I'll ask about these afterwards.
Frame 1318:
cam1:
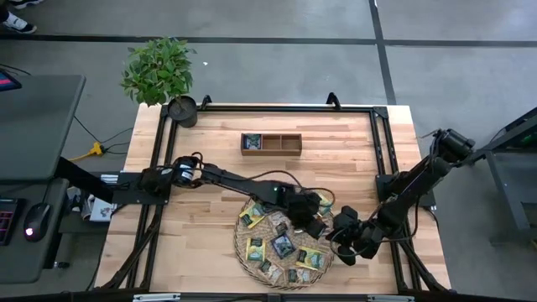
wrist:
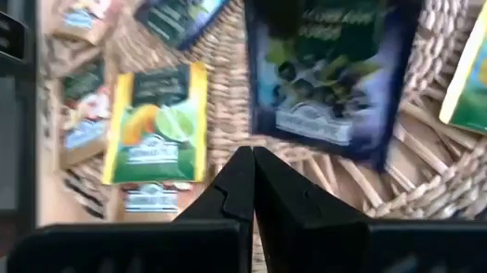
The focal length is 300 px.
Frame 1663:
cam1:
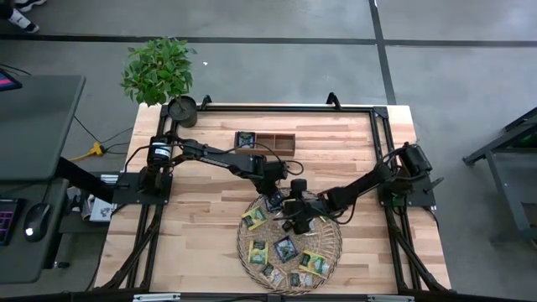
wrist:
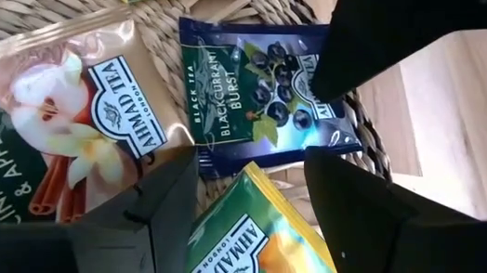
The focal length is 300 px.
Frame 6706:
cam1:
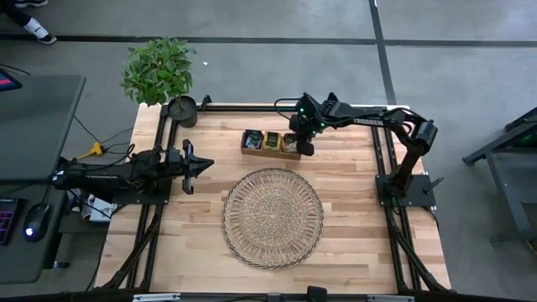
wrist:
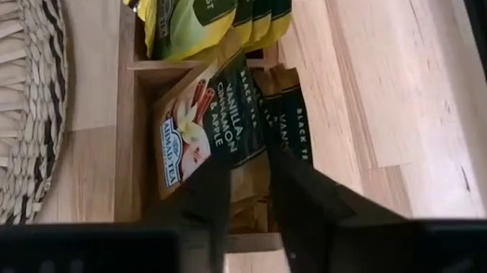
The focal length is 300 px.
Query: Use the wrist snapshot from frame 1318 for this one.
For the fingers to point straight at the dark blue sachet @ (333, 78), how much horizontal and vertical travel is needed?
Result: Right by 0.032 m and up by 0.024 m
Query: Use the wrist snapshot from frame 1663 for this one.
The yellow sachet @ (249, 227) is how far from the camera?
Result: 0.098 m
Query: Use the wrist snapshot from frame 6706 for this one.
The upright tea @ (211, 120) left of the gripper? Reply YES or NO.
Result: YES
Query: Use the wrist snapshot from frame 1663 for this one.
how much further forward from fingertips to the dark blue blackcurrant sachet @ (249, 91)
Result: 0.019 m
